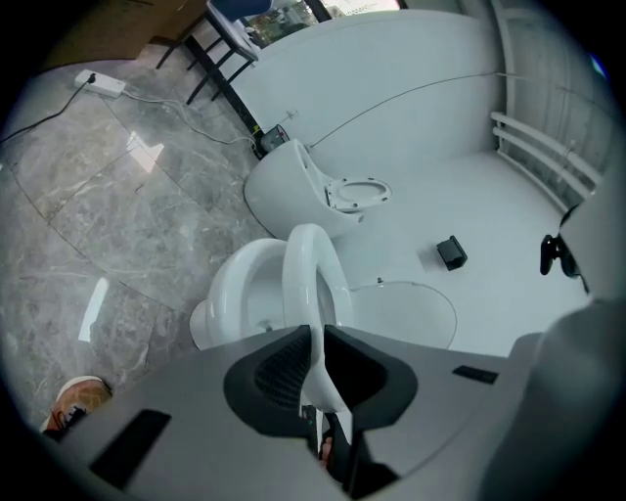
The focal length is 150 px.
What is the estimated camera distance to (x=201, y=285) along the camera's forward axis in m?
0.452

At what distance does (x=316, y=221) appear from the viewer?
81.6 centimetres

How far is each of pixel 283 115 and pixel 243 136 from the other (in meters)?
0.400

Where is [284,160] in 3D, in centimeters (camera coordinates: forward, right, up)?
(63.4, -14.9, 43.0)

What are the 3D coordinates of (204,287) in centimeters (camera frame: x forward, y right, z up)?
(46.0, -40.5, -13.4)

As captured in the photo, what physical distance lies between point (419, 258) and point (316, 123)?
1.360 meters

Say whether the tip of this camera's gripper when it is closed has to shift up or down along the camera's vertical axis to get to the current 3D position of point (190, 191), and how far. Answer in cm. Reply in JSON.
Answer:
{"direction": "up", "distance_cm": 30.2}

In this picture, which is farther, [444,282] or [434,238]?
[434,238]

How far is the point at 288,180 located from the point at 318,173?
38.4 cm

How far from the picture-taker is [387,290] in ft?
1.797

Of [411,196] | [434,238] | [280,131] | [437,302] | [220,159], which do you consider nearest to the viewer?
[437,302]

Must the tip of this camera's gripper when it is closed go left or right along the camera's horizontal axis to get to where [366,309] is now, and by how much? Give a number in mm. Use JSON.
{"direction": "right", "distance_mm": 185}

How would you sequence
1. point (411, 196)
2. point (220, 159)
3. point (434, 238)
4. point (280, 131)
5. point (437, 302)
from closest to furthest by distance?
point (437, 302)
point (220, 159)
point (434, 238)
point (280, 131)
point (411, 196)

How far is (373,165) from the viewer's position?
134.7cm

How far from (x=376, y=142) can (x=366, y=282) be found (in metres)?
1.289

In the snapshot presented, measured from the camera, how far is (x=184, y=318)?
35.5cm

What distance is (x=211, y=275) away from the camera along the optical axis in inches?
19.68

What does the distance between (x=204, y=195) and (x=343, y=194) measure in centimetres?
78.2

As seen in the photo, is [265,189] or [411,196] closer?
[265,189]

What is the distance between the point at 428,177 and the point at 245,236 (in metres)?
1.681

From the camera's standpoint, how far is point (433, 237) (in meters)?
0.855

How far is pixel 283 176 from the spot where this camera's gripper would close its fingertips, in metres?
0.707

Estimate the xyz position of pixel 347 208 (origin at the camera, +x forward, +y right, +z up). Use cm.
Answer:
(80.4, 18.3, 23.7)

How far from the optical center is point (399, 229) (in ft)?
3.341

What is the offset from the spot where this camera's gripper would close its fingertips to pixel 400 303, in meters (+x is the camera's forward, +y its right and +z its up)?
(0.395, 0.321, -0.152)

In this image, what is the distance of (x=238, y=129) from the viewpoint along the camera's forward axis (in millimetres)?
865
